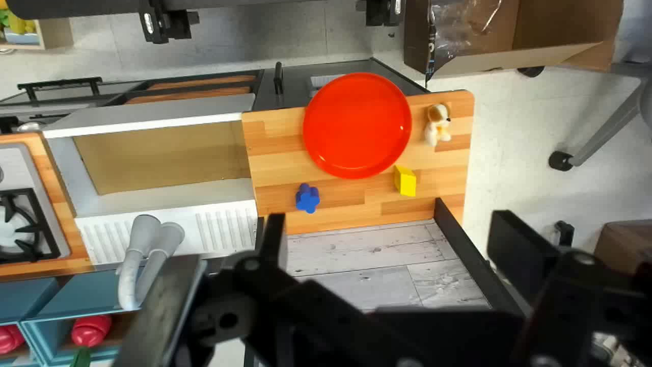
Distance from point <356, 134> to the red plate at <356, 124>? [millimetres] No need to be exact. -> It's about 17 mm.
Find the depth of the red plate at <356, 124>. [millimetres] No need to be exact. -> Depth: 619 mm.
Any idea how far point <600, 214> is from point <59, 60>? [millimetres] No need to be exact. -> Roughly 1886 mm.
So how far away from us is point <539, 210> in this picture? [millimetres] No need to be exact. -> The camera is 1397 mm from point <539, 210>.
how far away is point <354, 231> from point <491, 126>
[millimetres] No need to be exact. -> I'd say 781 mm.
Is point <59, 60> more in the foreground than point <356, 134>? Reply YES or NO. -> NO
